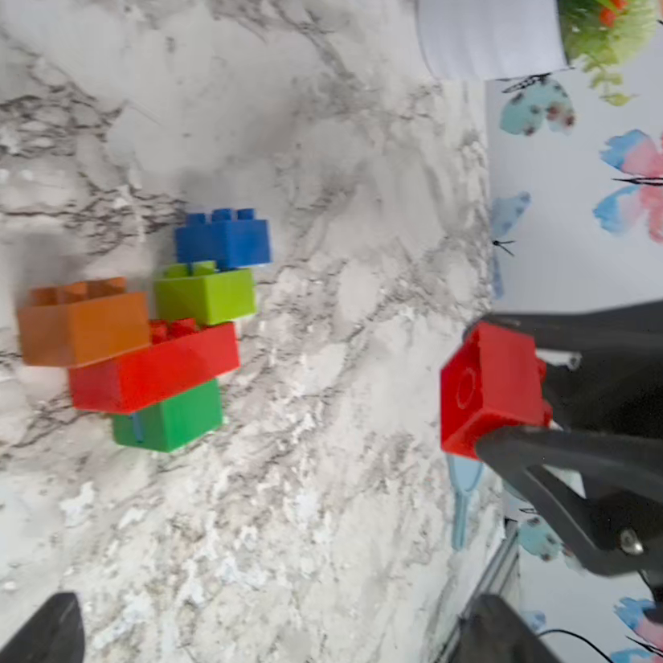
**Question:** In the picture, does the path from the lime green brick at (205,292) to the dark green brick at (173,413) go down or up?
**Answer:** Down.

**Question:** Is the blue brick at (221,240) under 0.05 m across?
**Answer:** Yep.

**Question:** Tell me whether the orange brick at (80,321) is left or right of the lime green brick at (205,292) in the image.
**Answer:** Left.

